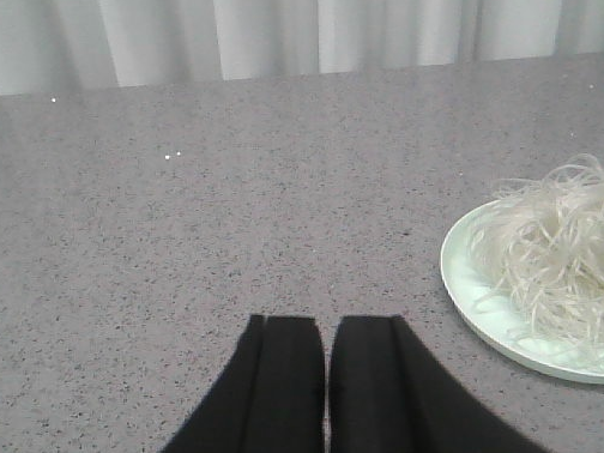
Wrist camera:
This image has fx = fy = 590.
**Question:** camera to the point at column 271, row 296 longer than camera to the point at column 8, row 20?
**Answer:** no

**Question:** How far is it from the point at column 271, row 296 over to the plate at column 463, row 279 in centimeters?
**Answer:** Straight line: 14.2 cm.

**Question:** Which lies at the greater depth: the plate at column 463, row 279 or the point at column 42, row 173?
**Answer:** The point at column 42, row 173 lies farther out.

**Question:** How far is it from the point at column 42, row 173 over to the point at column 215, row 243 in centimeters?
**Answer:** Best guess: 23.2 cm.

